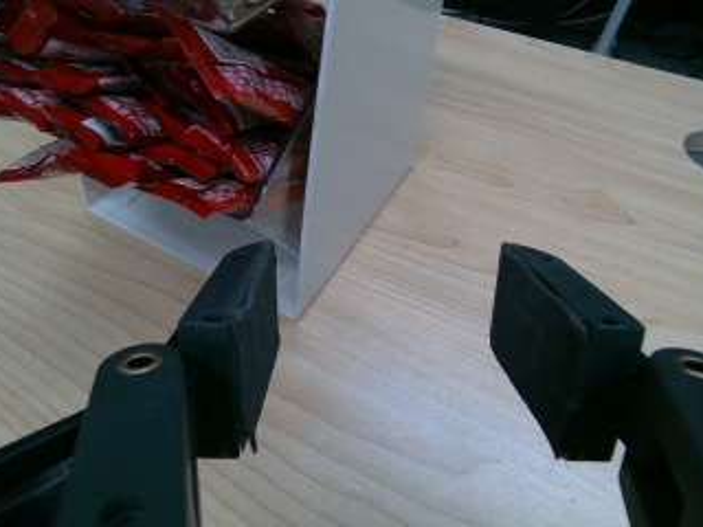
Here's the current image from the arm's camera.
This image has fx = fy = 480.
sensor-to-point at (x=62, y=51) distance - 0.143 meters
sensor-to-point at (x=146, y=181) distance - 0.141 meters
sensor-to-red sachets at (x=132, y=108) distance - 0.150 meters
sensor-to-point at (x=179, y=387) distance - 0.064 meters
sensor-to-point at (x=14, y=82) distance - 0.160 meters
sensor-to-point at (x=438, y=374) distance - 0.203 meters
